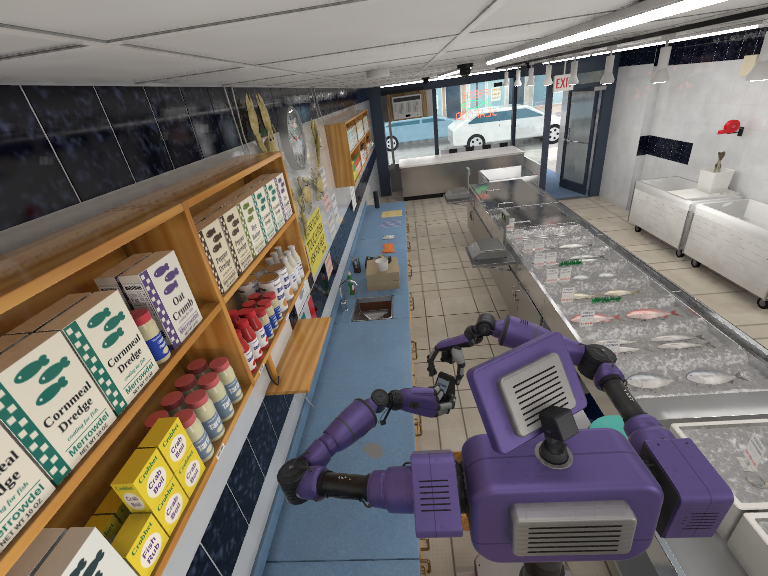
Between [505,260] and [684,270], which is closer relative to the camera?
[505,260]

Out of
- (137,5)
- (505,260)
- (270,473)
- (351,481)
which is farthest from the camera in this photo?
(505,260)

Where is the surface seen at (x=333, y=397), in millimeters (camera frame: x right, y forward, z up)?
(-310, 2253, -673)

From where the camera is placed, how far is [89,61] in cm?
62.3

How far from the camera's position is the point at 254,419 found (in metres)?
1.532

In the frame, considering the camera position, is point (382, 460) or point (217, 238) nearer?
point (217, 238)

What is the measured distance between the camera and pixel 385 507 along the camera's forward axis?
1.144 metres

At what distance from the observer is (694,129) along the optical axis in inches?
193.91

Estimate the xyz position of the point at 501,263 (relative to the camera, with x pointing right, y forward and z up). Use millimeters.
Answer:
(1135, 3541, 237)

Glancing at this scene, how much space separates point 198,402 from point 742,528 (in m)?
1.884

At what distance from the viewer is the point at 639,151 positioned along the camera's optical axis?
595.1 cm

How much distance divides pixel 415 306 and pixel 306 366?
9.207 ft

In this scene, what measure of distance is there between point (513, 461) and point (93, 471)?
102.7 centimetres

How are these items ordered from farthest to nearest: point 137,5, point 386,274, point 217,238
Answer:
1. point 386,274
2. point 217,238
3. point 137,5

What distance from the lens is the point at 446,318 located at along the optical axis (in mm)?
4168

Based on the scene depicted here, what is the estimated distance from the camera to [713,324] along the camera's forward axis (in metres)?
2.277

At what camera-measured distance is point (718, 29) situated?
2723 millimetres

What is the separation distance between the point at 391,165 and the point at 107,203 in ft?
29.333

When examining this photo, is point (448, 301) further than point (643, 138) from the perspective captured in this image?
No

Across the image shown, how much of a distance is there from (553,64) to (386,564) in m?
7.454

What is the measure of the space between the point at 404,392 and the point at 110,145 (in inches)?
52.64

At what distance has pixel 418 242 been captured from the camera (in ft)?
20.662

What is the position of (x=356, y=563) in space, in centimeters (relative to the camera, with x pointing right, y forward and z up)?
(-10.8, 144.0, -108.2)
